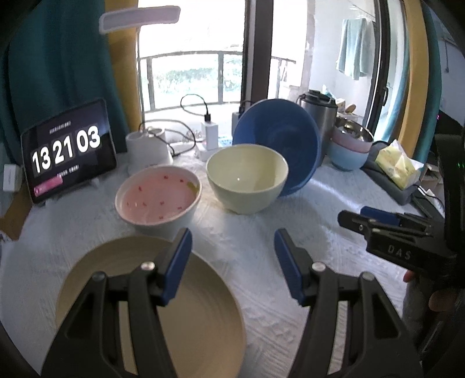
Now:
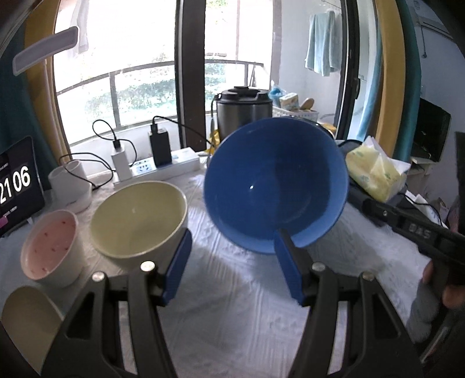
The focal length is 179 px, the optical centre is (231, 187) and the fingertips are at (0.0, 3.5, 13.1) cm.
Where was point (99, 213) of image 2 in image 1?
[212, 162]
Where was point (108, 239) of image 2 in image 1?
[222, 179]
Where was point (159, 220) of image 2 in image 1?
[260, 175]
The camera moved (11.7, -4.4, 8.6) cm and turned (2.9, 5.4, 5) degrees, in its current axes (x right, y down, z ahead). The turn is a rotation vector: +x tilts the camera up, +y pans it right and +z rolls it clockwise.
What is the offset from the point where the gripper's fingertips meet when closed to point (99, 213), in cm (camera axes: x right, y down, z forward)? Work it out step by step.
Same point in image 1: (212, 162)
Lens distortion: too large to triangulate
Estimated depth ≈ 17.2 cm
Right of the camera ≈ -16.0 cm
Down from the camera ≈ 3.2 cm
Offset = (right, down, depth) - fingertips = (-16.0, 3.2, 17.2) - (0.0, 3.5, 13.1) = (-16.0, -0.3, 4.1) cm
Between the fingers? no
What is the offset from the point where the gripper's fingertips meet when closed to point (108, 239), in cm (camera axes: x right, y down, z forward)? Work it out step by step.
Same point in image 1: (222, 179)
Lens distortion: too large to triangulate
Estimated depth ≈ 16.8 cm
Right of the camera ≈ -14.5 cm
Down from the camera ≈ 6.1 cm
Offset = (right, down, depth) - fingertips = (-14.5, 6.1, 16.8) - (0.0, 3.5, 13.1) = (-14.5, 2.6, 3.7) cm
Between the fingers? no
